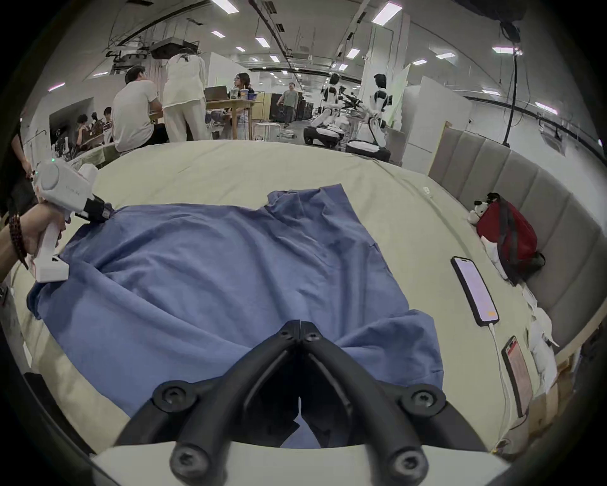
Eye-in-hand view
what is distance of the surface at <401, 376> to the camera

11.7 centimetres, roughly.

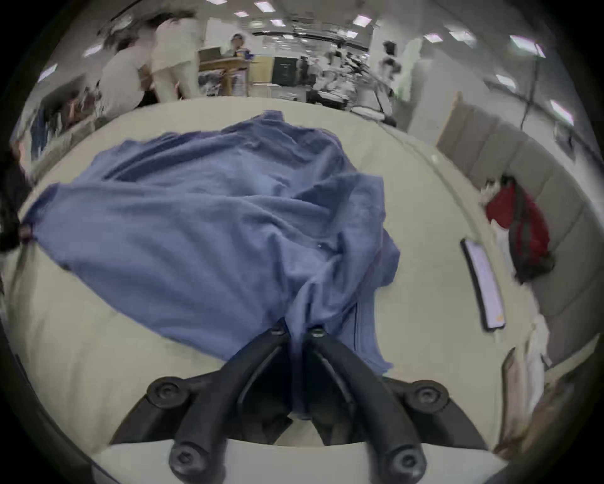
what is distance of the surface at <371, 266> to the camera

12.4 centimetres, roughly.

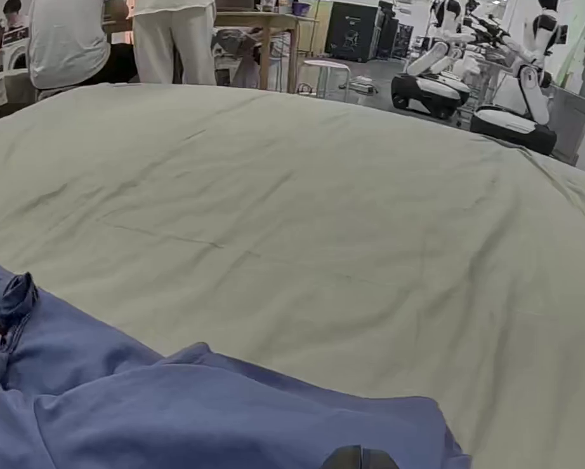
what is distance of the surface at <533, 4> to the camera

379.9 centimetres, roughly.

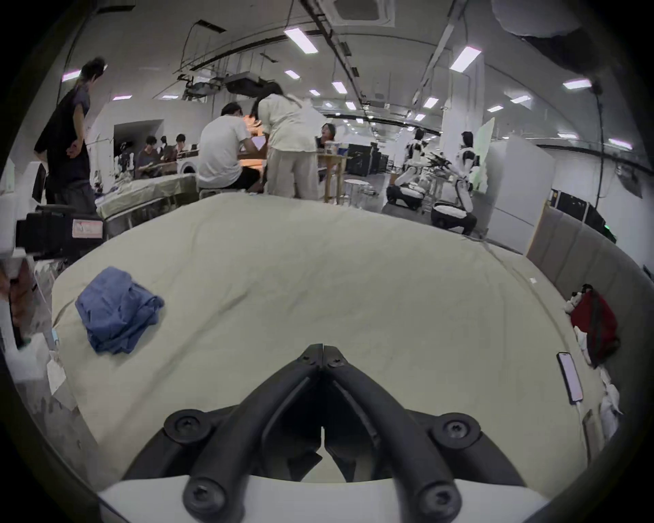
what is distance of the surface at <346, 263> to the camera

48.9 centimetres, roughly.

